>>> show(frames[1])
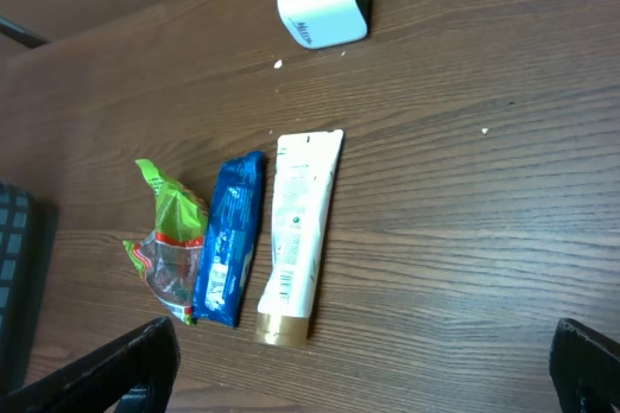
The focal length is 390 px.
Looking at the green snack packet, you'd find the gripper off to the right in this shot.
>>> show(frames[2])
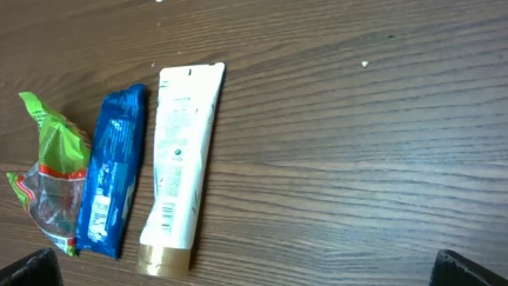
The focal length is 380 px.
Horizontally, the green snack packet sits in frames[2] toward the left.
